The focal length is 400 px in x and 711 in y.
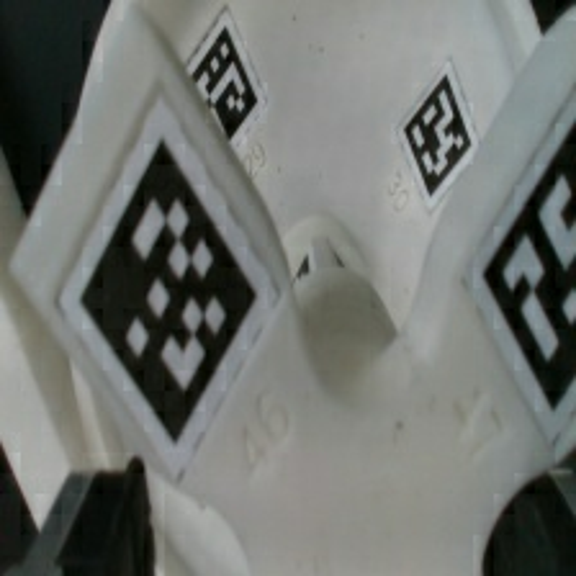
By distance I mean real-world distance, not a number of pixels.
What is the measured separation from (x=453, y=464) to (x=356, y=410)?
0.053ft

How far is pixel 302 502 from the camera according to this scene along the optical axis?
6.5 centimetres

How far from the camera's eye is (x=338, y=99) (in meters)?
0.167

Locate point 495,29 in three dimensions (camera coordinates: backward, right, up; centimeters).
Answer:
(-16.0, 8.0, 5.6)

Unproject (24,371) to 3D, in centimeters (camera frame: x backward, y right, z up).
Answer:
(-15.3, -10.1, -1.9)

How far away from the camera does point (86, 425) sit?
0.559ft

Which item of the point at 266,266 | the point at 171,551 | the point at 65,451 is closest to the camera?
the point at 266,266

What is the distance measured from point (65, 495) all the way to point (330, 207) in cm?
12.2

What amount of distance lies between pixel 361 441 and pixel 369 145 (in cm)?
11.8

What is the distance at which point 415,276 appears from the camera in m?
0.179

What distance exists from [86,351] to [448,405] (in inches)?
2.15

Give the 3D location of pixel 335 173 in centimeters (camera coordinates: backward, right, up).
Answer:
(-17.1, 1.8, 2.6)

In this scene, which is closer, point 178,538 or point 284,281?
point 284,281

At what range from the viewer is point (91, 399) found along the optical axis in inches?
6.72

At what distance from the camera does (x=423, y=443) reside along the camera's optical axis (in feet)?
0.208

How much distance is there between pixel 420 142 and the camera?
0.558ft

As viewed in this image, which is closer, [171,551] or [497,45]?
[497,45]

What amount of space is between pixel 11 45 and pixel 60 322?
142mm

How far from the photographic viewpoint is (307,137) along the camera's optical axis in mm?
168

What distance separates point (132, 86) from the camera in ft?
0.194

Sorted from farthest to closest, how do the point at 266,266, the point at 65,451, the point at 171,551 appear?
the point at 171,551 → the point at 65,451 → the point at 266,266

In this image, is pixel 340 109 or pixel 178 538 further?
pixel 178 538

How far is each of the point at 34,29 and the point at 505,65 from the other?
0.621ft
